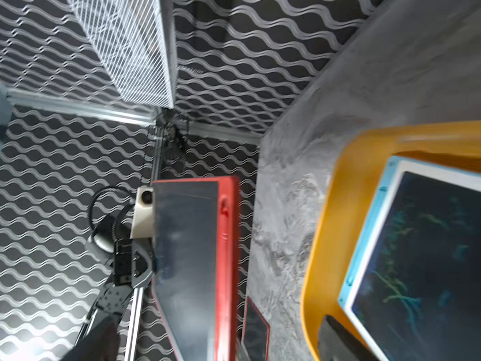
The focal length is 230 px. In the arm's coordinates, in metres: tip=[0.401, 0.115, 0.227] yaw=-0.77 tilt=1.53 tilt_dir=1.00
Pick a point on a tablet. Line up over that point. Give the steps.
Tablet: at (448, 295)
Where the gripper would land: right of the picture
Offset right in the picture ≈ -0.032 m
Offset up in the picture ≈ 0.057 m
Picture right, in the arm's axes = (cos(yaw), sin(yaw)) = (cos(-0.77), sin(-0.77)) = (0.718, -0.696)
Picture up, in the arm's axes = (-sin(yaw), cos(yaw)) = (0.696, 0.718)
Move = offset right × picture right + offset up × picture up = -0.032 × (0.718, -0.696) + 0.057 × (0.696, 0.718) = (0.017, 0.063) m
New position = tip + move = (0.401, 0.115) + (0.017, 0.063) = (0.418, 0.178) m
Distance to move = √(0.017² + 0.063²) = 0.065 m
Lined up to begin with (within 0.02 m)? 0.065 ≥ 0.02, so no
